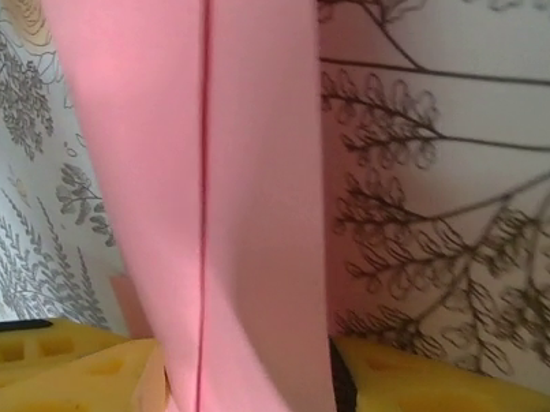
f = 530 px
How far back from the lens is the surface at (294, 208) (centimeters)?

8.5 cm

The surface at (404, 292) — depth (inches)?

3.2 in

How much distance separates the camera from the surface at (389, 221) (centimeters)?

7.8 cm

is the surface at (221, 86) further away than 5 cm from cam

yes

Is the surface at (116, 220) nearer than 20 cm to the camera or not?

yes

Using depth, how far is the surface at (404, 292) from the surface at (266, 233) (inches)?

0.9 in

